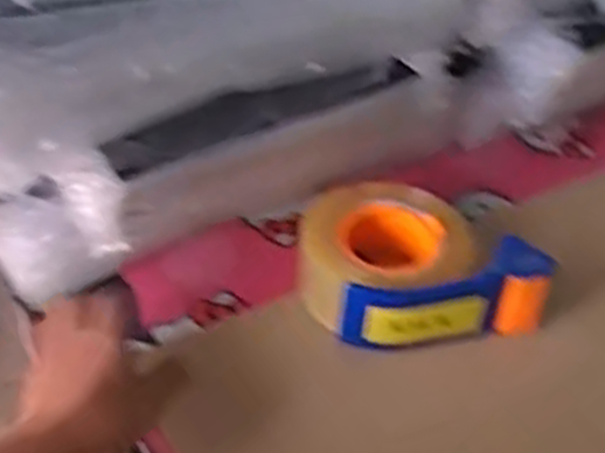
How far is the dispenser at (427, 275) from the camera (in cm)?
68.3
